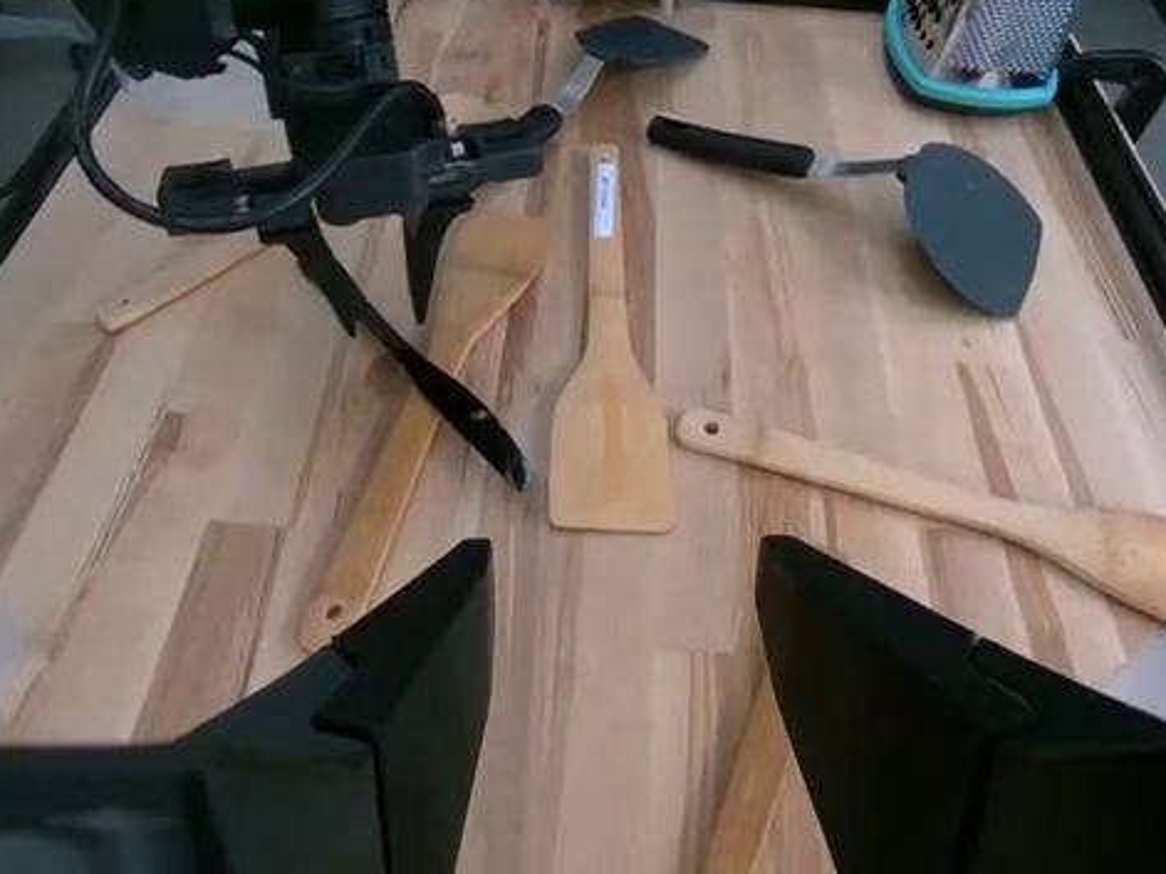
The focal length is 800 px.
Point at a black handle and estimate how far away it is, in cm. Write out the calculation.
Position in the image: (726, 147)
Endpoints: (647, 130), (811, 165)
Size in the image = sqrt((811 - 647)^2 + (165 - 130)^2) = 168 px
True size: about 11.9 cm
Distance = focal length * true size / size in the image = 800 * 11.9 / 168 = 56.7 cm
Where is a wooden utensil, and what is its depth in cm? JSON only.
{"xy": [610, 486], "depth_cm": 41.5}
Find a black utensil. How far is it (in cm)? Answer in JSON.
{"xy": [969, 209], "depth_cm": 51.9}
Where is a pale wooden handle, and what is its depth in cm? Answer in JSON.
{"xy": [407, 444], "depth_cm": 42.4}
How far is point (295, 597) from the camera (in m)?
0.38
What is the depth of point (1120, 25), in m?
2.57
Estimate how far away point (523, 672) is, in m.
0.36
